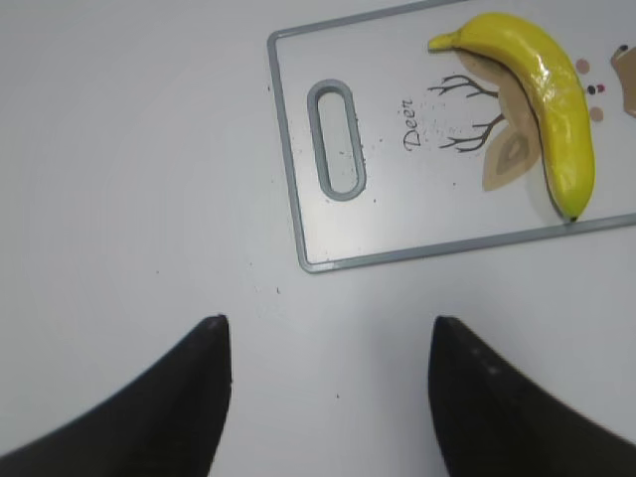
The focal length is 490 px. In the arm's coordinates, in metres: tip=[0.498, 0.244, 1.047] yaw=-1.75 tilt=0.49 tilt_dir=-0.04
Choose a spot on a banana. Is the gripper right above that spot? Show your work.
Banana: pixel (502, 37)
Spot straight below the gripper: (348, 305)
Error right in the image ~ 0.120 m
Error up in the image ~ 0.213 m
Image right, in the arm's axes = (cos(yaw), sin(yaw)) = (cos(-1.75), sin(-1.75)) = (-0.178, -0.984)
Image up, in the arm's axes = (-sin(yaw), cos(yaw)) = (0.984, -0.178)
Move = error right * image right + error up * image up = 0.120 * (-0.178, -0.984) + 0.213 * (0.984, -0.178) = (0.188, -0.156) m
New position = tip + move = (0.498, 0.244) + (0.188, -0.156) = (0.686, 0.088) m
Distance to move = sqrt(0.188**2 + (-0.156)**2) = 0.244 m
Lined up (within 0.02 m)? 0.244 >= 0.02, so no
